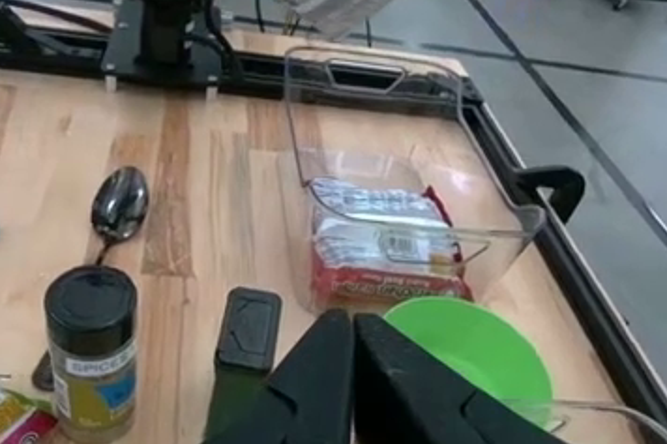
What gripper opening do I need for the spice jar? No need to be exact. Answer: Just about 0.04 m.
